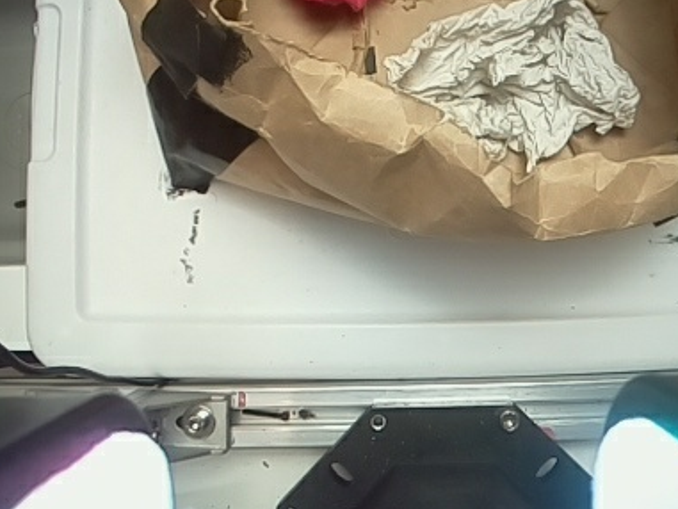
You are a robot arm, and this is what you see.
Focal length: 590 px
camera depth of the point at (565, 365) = 27.6 cm
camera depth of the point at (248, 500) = 28.5 cm
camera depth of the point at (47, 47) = 29.4 cm
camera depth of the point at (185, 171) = 28.4 cm
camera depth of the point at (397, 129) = 18.1 cm
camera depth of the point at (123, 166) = 29.2 cm
